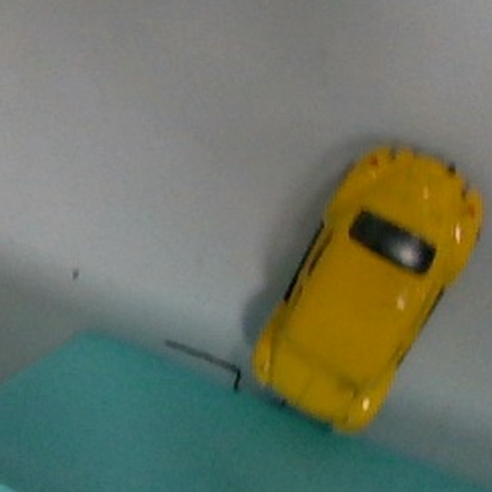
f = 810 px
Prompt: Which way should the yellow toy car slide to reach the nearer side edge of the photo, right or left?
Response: Right.

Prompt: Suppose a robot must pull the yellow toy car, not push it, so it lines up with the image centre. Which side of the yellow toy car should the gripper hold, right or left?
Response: Left.

